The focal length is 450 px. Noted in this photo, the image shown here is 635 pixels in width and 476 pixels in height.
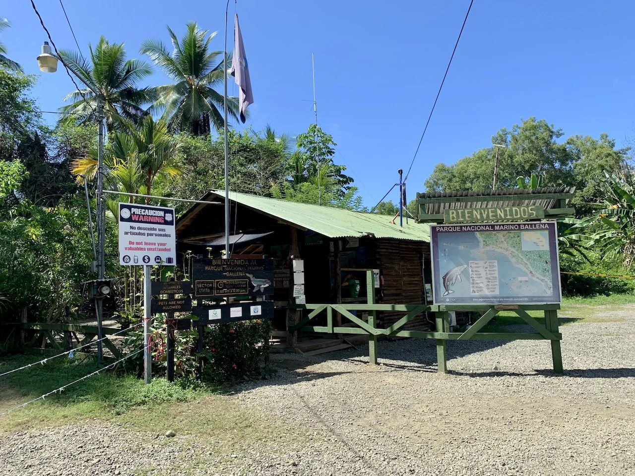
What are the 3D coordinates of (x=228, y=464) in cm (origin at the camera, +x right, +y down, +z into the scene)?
(-75, 191, 382)

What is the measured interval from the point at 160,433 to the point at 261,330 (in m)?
2.61

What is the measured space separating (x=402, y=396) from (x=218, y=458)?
2769 mm

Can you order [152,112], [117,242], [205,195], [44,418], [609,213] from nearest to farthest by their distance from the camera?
[44,418], [205,195], [117,242], [609,213], [152,112]

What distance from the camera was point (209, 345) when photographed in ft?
21.4

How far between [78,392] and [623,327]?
12444mm

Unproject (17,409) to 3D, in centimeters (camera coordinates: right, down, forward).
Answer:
(-358, 204, 539)

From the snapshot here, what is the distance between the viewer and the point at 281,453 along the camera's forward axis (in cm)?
405

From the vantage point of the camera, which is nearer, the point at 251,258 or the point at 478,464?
the point at 478,464

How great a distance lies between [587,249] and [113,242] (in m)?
21.3

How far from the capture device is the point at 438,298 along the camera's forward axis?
713cm

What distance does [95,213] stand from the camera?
12164 millimetres

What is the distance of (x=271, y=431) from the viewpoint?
4629mm

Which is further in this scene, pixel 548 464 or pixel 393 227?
pixel 393 227

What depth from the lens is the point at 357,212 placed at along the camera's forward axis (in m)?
14.8

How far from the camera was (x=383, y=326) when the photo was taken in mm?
10820

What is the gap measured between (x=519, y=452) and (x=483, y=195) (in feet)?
13.5

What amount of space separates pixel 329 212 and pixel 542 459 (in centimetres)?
915

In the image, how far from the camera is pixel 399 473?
3617 mm

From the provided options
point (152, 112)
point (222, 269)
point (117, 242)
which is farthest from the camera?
point (152, 112)

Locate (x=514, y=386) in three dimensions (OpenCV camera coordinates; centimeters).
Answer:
(269, 204, 621)

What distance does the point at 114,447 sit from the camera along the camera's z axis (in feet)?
13.8
